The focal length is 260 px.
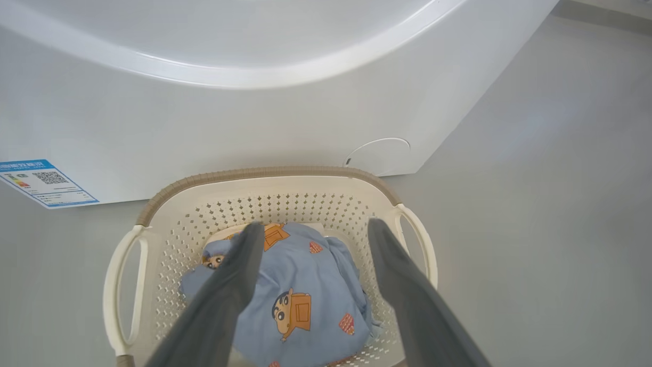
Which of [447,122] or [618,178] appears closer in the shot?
[447,122]

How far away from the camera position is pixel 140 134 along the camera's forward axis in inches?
10.26

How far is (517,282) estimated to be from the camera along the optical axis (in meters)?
0.428

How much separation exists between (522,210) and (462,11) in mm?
435

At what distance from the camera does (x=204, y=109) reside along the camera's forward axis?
0.828ft

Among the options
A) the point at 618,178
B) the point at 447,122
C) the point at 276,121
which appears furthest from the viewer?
the point at 618,178

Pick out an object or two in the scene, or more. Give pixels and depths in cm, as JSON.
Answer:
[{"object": "blue label", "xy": [39, 181], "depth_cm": 29.1}, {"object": "round cap", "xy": [380, 154], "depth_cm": 39.8}]

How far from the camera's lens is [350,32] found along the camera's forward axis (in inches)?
9.15

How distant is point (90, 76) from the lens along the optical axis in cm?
19.6

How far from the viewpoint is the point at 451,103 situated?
1.067 feet

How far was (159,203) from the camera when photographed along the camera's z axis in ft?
0.858

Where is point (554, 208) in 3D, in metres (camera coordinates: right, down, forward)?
(0.457, 0.049, 0.528)

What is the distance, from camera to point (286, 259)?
0.984 ft

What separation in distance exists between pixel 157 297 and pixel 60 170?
183 millimetres

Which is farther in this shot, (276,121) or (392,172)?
(392,172)

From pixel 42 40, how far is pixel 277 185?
9.04 inches

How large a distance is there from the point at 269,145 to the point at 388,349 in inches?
10.10

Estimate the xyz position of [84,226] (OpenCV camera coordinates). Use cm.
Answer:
(-33.2, 5.9, 35.3)
